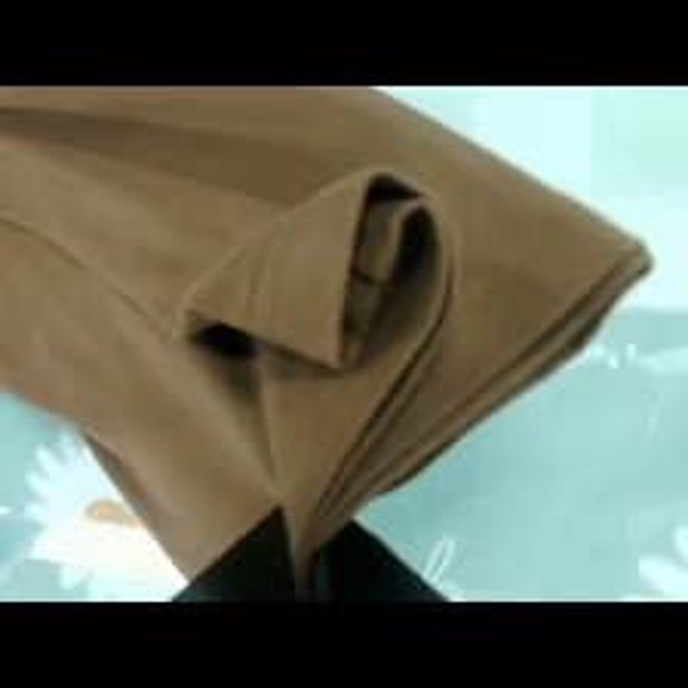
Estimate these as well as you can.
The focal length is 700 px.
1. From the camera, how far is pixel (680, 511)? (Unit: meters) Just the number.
0.280
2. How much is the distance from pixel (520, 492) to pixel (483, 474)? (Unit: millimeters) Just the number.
17
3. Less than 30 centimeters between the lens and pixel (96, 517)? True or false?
False.
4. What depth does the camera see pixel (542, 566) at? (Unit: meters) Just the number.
0.312
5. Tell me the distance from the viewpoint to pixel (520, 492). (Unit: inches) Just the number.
11.9
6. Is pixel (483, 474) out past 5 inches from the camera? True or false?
True.
